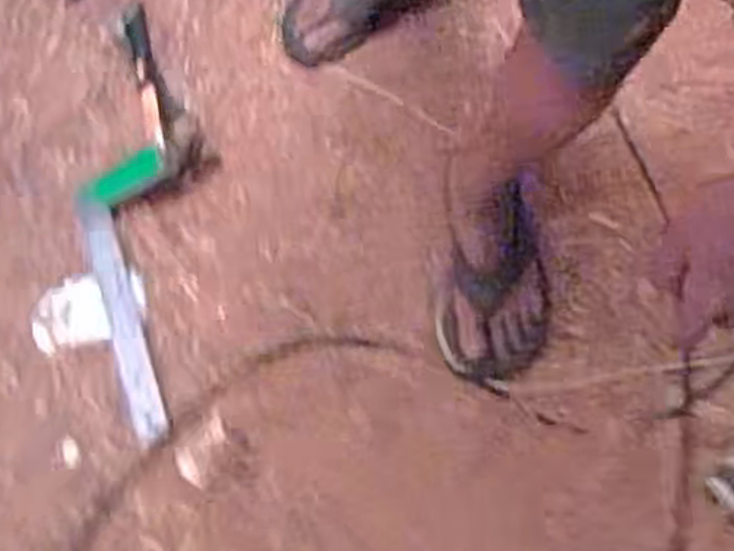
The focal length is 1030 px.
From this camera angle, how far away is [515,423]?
1.18 m

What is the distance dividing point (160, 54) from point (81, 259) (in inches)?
11.82

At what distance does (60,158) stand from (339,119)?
359 mm

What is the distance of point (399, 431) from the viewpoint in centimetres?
117.1

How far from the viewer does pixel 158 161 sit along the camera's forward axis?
4.206 feet

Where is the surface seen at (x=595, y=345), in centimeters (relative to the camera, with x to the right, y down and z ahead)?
(26.8, 7.9, 121.6)

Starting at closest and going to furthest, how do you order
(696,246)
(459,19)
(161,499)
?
(161,499), (696,246), (459,19)

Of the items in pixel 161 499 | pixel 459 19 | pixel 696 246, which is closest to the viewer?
pixel 161 499

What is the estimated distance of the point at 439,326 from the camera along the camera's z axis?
3.954 ft

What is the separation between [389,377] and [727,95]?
0.59 m

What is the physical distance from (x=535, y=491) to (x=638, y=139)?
1.545ft

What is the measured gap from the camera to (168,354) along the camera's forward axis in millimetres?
1200

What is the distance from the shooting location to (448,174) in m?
1.28

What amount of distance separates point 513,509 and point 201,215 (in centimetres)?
49.9

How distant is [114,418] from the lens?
1.18 m

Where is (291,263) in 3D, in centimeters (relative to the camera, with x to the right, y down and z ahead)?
(-8.7, -1.7, 122.7)

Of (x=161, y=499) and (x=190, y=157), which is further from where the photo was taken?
(x=190, y=157)

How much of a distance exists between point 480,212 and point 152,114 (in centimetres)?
43.4

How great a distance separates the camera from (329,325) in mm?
1201

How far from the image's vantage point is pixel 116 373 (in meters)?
1.20

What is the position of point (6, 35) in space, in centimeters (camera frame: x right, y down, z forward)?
(-50.0, -33.4, 142.6)
